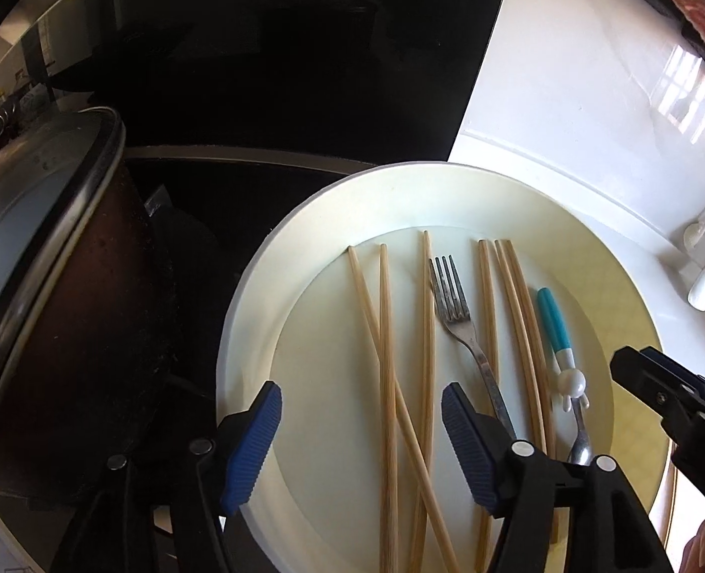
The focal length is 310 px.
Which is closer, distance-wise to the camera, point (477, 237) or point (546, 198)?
point (546, 198)

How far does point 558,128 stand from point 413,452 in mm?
376

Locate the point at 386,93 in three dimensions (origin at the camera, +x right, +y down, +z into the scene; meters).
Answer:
(0.029, -0.173, 0.233)

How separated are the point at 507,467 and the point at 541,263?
21.8 cm

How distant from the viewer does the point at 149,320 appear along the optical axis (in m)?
0.104

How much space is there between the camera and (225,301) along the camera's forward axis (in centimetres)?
16.2

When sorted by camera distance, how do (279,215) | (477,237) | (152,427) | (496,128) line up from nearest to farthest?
(152,427), (477,237), (279,215), (496,128)

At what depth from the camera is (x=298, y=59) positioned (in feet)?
0.712

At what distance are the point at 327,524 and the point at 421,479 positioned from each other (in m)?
0.055

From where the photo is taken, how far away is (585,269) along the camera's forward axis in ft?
0.660

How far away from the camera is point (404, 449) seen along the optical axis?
0.149 metres

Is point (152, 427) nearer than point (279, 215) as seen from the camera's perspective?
Yes

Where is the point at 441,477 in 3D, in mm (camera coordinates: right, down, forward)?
(49, 105, 142)

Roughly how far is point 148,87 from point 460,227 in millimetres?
378

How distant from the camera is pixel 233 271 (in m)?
0.177

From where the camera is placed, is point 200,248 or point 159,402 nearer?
point 159,402

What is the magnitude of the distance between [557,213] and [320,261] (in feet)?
0.610

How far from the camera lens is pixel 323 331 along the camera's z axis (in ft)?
0.602

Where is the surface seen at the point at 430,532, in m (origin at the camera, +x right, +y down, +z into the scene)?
(0.041, 0.130, 0.120)

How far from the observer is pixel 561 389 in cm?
16.1

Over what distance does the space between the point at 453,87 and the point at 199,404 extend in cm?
29.0

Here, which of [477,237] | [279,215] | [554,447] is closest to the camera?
[554,447]

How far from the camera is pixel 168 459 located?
0.210 ft
